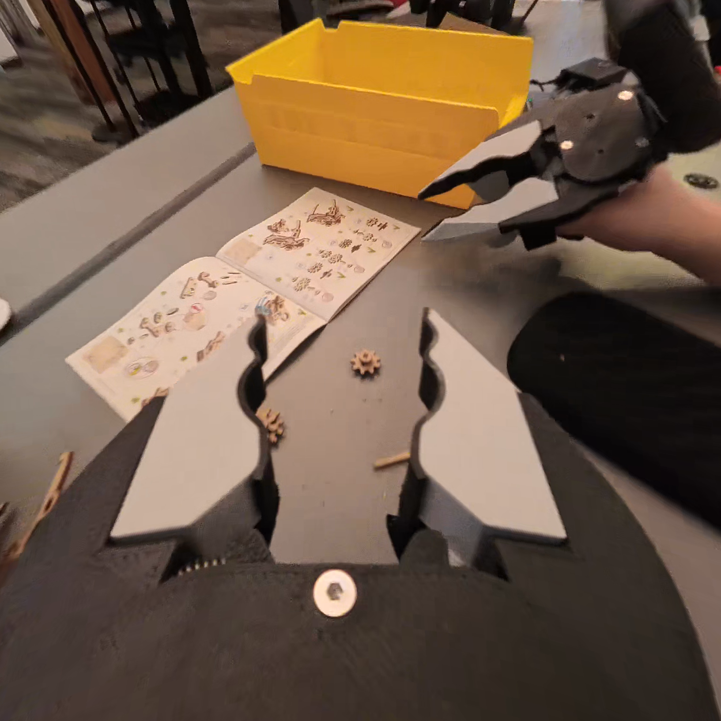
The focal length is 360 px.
1. Estimate the camera's range to point column 526, row 374. [cm] Round it. Don't use digits.
Twenty-five centimetres.
2. Which has the lower depth value, point column 154, row 647 or point column 132, row 412?
Point column 154, row 647.
3. Depth reading at point column 215, row 45 in cm? Round it. Don't use digits.
Two hundred eighty-eight centimetres.
